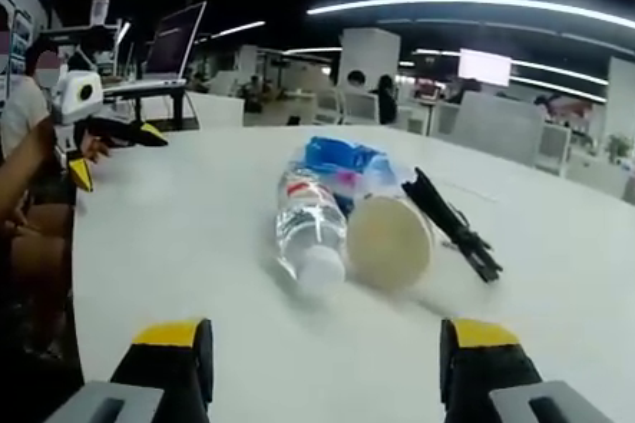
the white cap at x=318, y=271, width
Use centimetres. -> 3.1
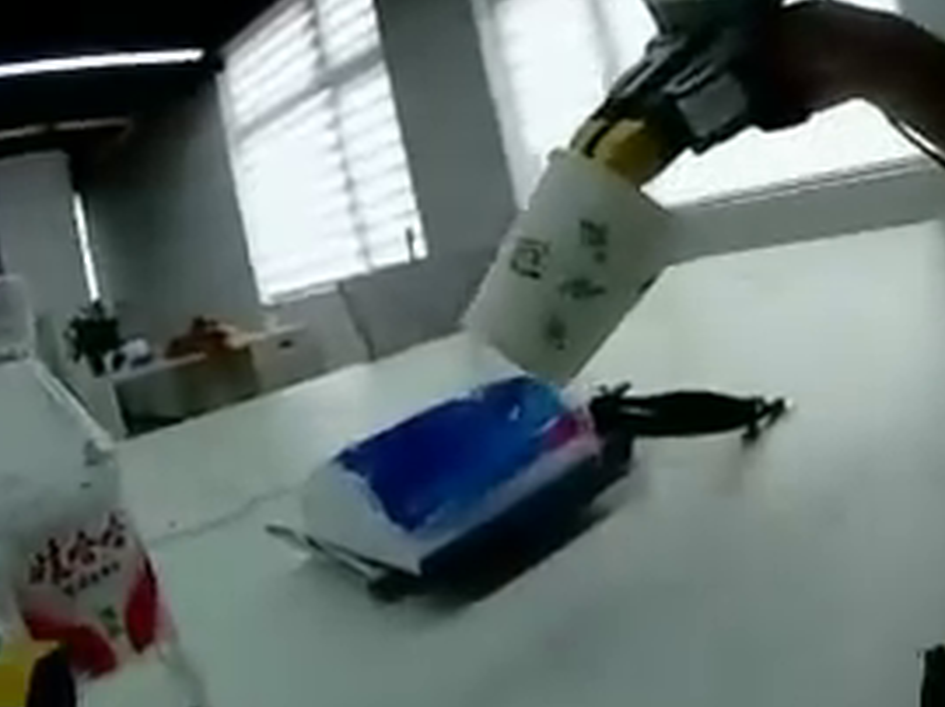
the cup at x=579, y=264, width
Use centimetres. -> 5.8
